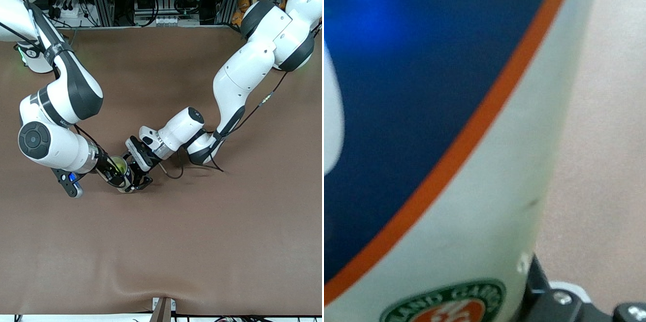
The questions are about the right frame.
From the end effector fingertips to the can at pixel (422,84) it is 13 centimetres.
